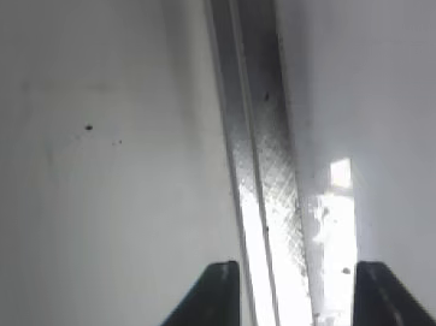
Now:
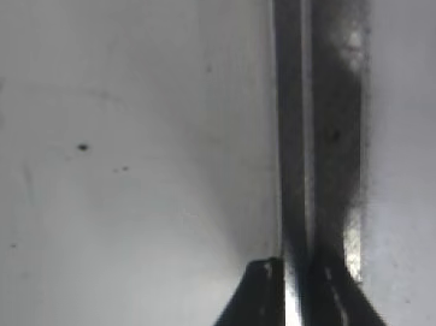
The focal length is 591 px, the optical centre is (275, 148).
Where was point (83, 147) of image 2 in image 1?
[88, 127]
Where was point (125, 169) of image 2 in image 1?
[121, 143]
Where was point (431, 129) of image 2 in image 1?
[341, 96]
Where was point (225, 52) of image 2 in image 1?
[187, 50]
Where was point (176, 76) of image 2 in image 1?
[153, 70]
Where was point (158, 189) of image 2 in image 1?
[146, 157]
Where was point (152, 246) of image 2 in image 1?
[144, 202]
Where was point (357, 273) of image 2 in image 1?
[300, 212]
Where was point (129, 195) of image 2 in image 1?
[125, 163]
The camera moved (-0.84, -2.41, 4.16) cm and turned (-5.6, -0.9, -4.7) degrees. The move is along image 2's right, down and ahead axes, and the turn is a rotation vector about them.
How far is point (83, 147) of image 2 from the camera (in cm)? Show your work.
Same point in image 1: (88, 127)
Lens distortion: small
With the camera's turn undone = (88, 127) rotated by (5.6, 0.9, 4.7) degrees = (101, 54)
Disparity in y = 54 - 147 = -93 px
Pixels from centre = 54 - 148 = -94 px
Depth = (focal length * move down - pixels from centre * move ahead) / disparity = (591 * (-2.41) - (-94) * 4.16) / (-93) = (-1424.31 - (-391.04)) / (-93) = -1033.27 / (-93) = 11.1 cm
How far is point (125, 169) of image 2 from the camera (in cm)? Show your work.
Same point in image 1: (121, 143)
Lens distortion: small
With the camera's turn undone = (121, 143) rotated by (5.6, 0.9, 4.7) degrees = (133, 73)
Disparity in y = 73 - 169 = -96 px
Pixels from centre = 73 - 148 = -75 px
Depth = (focal length * move down - pixels from centre * move ahead) / disparity = (591 * (-2.41) - (-75) * 4.16) / (-96) = (-1424.31 - (-312)) / (-96) = -1112.31 / (-96) = 11.6 cm
